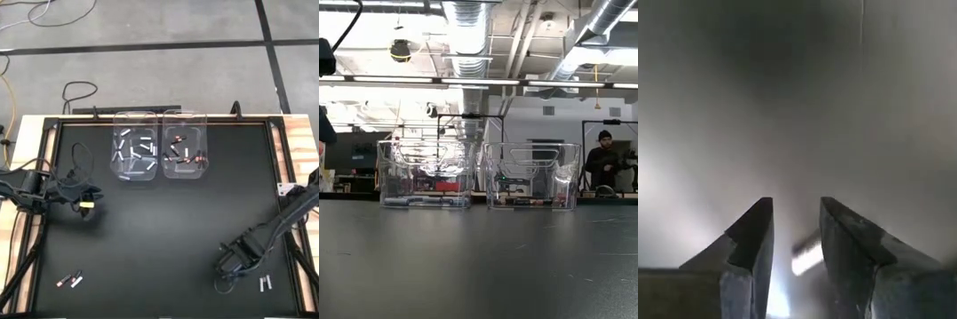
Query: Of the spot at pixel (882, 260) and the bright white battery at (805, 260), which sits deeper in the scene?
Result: The bright white battery at (805, 260)
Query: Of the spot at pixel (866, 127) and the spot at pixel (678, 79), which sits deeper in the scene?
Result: The spot at pixel (866, 127)
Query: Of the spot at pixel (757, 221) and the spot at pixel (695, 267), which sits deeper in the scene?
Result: The spot at pixel (757, 221)
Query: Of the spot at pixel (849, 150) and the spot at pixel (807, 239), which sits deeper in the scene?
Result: The spot at pixel (807, 239)
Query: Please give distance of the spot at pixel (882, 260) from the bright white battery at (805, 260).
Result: 15 centimeters
